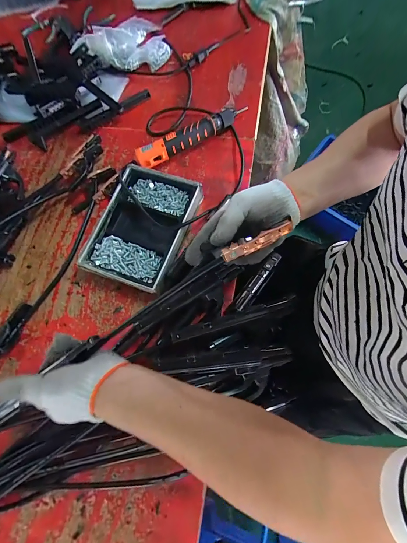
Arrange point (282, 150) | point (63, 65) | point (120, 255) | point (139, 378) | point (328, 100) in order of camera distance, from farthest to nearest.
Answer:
point (328, 100), point (282, 150), point (63, 65), point (120, 255), point (139, 378)

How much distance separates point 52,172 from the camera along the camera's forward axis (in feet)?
1.97

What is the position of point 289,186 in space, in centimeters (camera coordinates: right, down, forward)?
(11.7, -11.5, 37.2)

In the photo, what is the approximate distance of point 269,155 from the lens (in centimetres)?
113.8

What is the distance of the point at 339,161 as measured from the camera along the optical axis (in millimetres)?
401

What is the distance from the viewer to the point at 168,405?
0.29 m

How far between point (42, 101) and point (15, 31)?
34.9 centimetres

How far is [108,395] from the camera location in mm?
295

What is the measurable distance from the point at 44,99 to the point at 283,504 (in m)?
0.82

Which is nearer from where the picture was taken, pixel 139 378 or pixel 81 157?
pixel 139 378

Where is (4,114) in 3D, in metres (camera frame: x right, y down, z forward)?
(-0.470, -0.370, 0.647)

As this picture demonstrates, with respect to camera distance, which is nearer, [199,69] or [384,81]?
[199,69]

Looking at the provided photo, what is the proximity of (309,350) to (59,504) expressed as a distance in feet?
1.50

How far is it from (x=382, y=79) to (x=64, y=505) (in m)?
2.15

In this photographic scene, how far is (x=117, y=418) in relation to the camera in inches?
11.49

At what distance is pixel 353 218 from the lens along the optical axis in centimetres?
55.9

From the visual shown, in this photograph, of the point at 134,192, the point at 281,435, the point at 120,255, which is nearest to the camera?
the point at 281,435

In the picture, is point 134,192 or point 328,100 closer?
point 134,192

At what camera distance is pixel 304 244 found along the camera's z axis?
1.890 feet

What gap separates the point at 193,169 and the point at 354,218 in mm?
346

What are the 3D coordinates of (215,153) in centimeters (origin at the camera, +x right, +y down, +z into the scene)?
(2.6, -25.1, 58.2)

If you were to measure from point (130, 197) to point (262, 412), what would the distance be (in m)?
0.43

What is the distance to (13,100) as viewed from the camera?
0.62 meters
